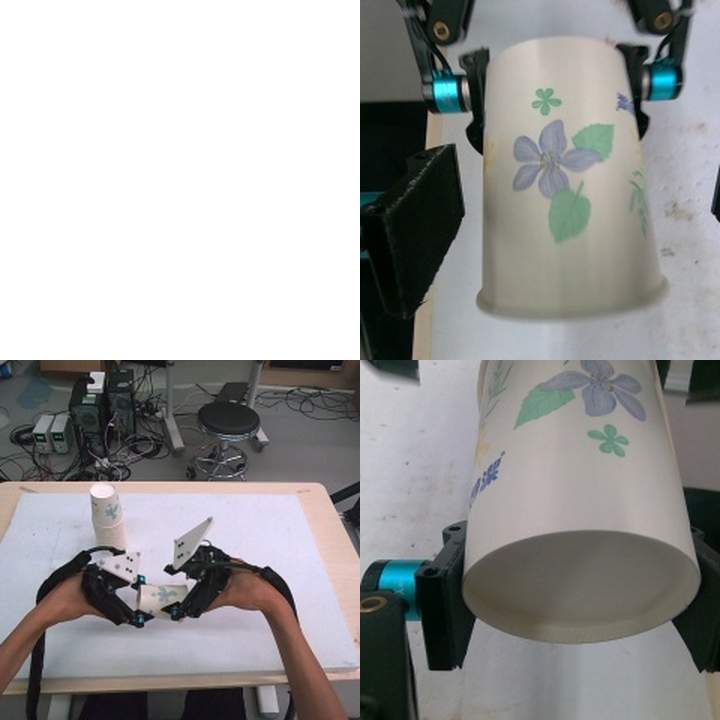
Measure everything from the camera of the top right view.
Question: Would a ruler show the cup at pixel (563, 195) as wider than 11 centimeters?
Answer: no

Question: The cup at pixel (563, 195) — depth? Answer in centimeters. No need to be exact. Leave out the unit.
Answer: 9

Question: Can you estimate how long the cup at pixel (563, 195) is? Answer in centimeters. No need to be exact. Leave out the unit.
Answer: 8

